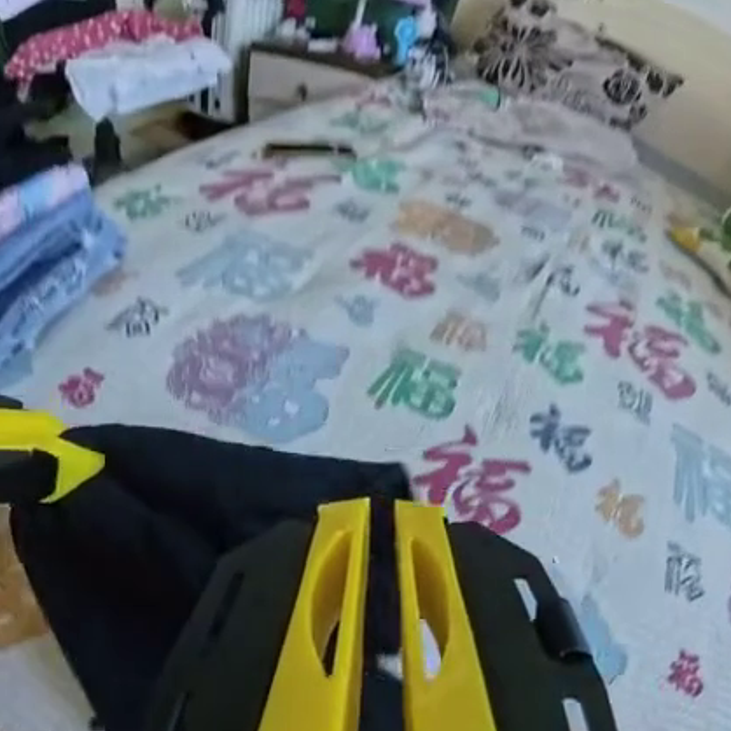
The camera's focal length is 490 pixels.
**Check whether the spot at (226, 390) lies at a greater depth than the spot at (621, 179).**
no

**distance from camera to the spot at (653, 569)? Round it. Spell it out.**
forty-three centimetres

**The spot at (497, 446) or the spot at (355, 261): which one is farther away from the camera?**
the spot at (355, 261)

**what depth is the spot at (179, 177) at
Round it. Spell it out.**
ninety-one centimetres

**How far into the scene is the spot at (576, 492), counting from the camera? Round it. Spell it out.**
forty-nine centimetres

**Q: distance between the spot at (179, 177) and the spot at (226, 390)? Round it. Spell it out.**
fifty-nine centimetres

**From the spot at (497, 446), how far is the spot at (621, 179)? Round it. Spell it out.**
one hundred twenty-six centimetres

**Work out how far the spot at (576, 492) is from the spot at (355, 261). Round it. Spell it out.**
forty-five centimetres

